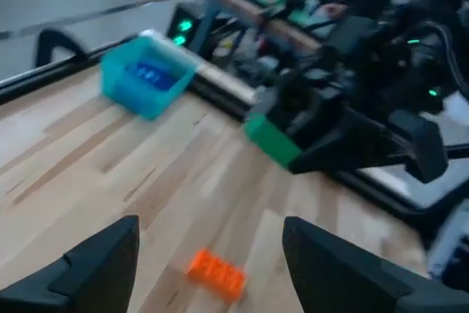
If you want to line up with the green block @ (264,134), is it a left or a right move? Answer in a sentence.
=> I'd say right.
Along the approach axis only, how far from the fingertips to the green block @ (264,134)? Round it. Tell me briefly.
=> Looks like 22cm.
